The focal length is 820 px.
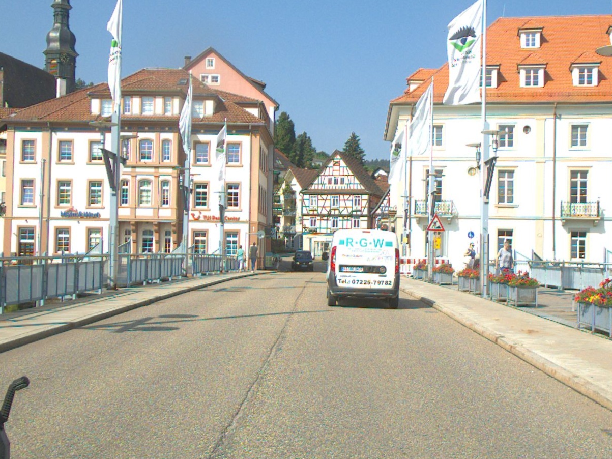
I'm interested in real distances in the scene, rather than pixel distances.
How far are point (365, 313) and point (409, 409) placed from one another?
10049mm

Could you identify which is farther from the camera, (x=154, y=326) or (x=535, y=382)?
(x=154, y=326)

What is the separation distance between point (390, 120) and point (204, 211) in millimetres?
15769

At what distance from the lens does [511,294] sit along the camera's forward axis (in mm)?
20232

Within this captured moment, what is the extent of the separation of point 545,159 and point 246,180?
22857 mm

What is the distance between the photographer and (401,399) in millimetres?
7691

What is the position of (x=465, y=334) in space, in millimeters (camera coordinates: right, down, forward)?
(2701, 1686, 13786)

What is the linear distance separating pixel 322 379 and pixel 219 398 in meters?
1.58

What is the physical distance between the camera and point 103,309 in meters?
15.8

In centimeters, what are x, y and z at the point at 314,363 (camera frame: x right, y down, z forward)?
(10, 154, 991)

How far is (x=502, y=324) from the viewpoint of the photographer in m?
14.6

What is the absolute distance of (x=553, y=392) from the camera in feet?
27.3

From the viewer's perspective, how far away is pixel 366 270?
64.2ft

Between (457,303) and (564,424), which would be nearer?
(564,424)

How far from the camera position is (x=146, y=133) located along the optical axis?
206 ft

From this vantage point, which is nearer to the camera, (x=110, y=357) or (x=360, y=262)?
(x=110, y=357)

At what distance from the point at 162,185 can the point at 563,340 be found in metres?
52.8

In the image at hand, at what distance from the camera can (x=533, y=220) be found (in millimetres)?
51014

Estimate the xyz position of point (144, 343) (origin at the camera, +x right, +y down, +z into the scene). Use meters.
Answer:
(-2.23, 1.51, 11.48)

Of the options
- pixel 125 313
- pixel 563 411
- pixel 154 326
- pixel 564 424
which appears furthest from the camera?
pixel 125 313

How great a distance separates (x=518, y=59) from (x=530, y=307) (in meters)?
39.6

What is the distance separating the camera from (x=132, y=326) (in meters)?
13.6

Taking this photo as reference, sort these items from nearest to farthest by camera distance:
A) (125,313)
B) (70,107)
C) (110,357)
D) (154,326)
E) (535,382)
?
(535,382)
(110,357)
(154,326)
(125,313)
(70,107)
